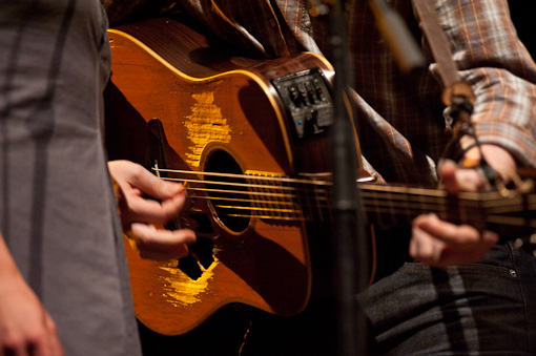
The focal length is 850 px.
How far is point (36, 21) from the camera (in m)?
0.79
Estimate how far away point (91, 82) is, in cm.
84.0
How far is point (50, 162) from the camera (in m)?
0.79
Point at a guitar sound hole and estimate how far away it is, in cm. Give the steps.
Pixel: (228, 191)
Edge pixels: (217, 151), (240, 231)
Span in pixels = sqrt((240 - 217)^2 + (231 - 151)^2) = 83 px
Real span ≈ 10.0 cm
Distance from the camera = focal length * real span / span in pixels = 850 * 10.0 / 83 = 102.4 cm
